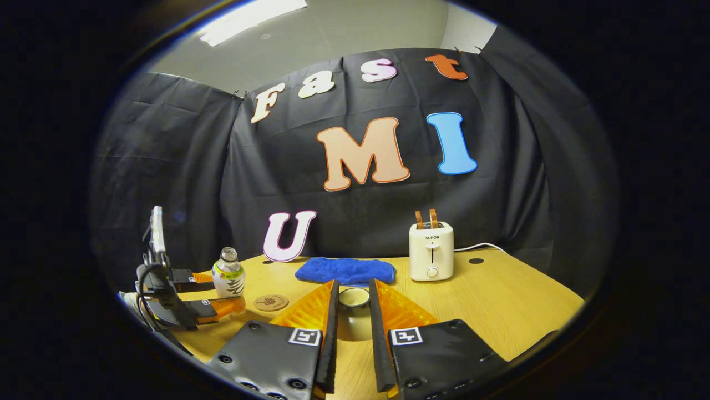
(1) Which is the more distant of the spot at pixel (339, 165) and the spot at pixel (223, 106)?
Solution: the spot at pixel (223, 106)
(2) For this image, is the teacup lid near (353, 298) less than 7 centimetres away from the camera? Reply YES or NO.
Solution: NO
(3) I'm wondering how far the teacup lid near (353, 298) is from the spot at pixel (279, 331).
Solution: 7.6 centimetres
